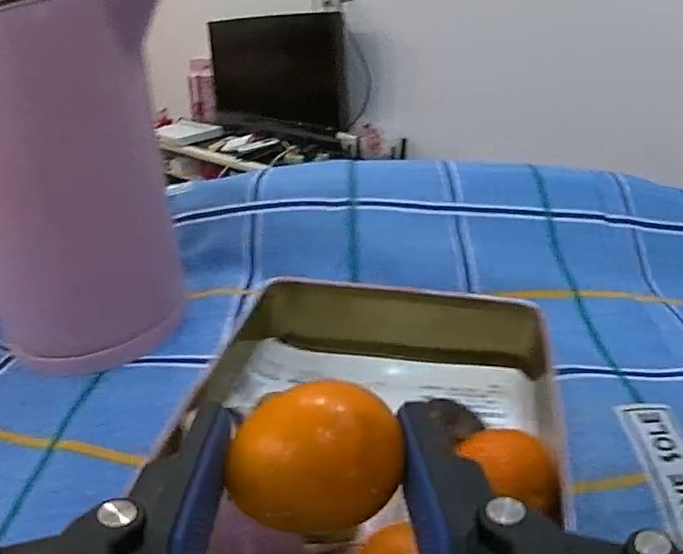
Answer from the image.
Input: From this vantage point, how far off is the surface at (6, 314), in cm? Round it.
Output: 26
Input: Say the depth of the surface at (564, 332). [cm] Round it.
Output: 30
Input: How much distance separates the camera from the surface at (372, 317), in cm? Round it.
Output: 28
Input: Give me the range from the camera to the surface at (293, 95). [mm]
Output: 1843
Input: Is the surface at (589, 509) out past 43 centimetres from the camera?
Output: No
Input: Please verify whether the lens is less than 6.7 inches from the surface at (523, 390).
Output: No
